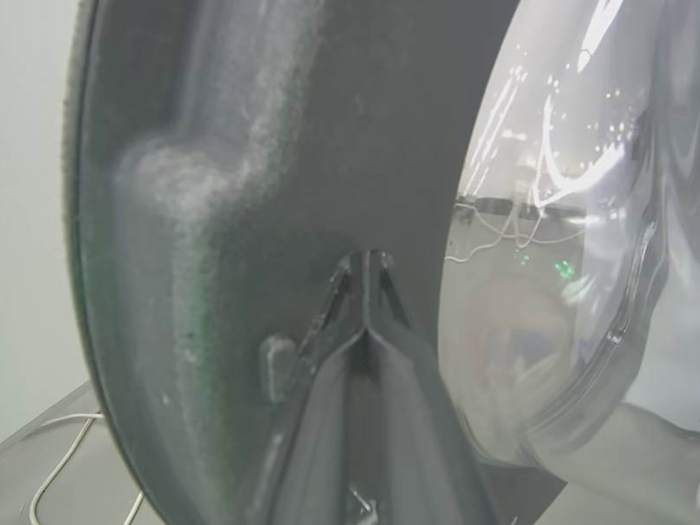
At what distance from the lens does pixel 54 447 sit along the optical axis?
0.764 meters

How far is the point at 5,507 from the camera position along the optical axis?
685 mm

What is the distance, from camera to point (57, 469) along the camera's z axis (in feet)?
2.388

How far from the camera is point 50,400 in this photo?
717 millimetres

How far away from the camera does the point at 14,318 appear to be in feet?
1.959

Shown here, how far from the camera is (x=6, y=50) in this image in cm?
44.3

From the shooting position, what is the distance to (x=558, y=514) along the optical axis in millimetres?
541

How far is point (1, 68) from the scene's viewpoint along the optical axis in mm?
448
